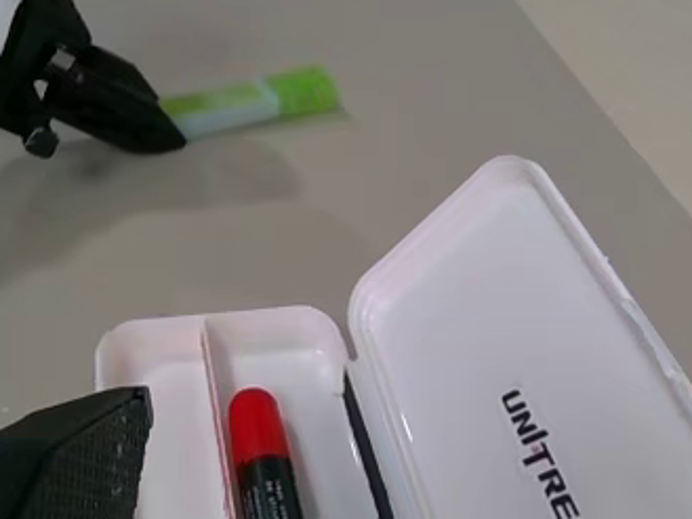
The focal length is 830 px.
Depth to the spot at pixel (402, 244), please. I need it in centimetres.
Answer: 29.1 centimetres
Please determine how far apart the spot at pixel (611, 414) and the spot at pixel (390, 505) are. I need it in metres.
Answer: 0.081 metres
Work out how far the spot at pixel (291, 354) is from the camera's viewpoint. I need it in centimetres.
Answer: 30.5 centimetres
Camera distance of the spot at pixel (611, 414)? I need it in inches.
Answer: 8.0 inches
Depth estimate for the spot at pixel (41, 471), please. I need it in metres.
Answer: 0.070 metres
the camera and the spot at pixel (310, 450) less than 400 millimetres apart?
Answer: yes
